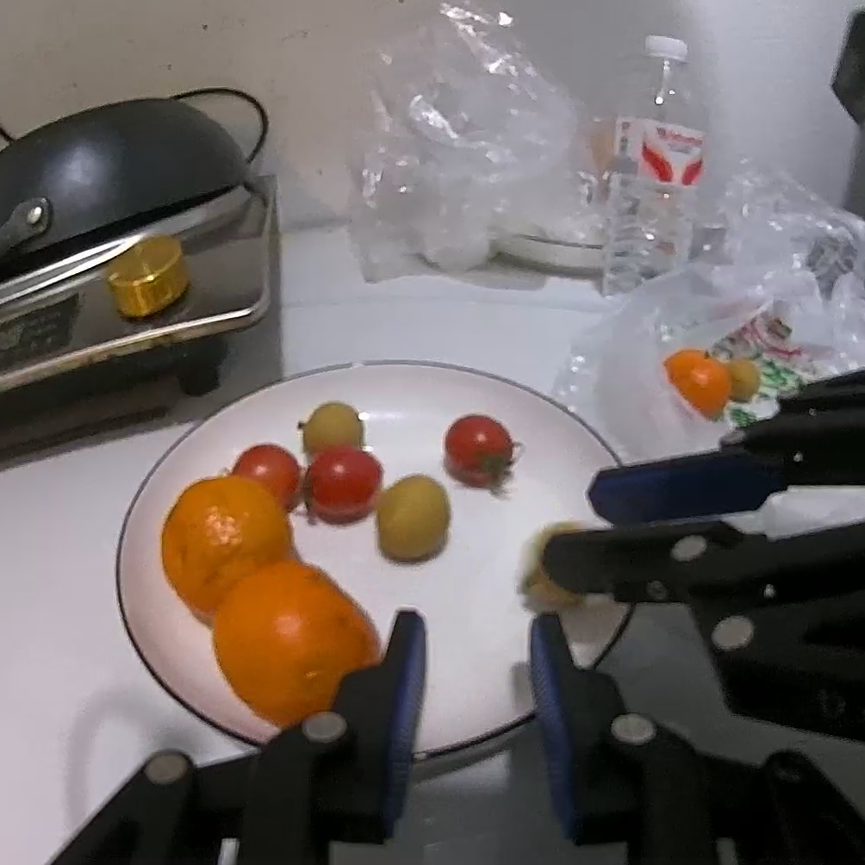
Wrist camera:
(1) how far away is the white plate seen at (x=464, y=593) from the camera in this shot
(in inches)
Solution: Around 6.8 in.
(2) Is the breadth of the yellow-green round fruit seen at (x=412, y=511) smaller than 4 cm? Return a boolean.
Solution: True
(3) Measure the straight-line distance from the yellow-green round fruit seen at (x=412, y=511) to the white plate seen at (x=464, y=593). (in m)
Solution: Close to 0.032 m.
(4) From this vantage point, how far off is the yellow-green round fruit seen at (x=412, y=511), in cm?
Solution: Somewhere near 17.1 cm.
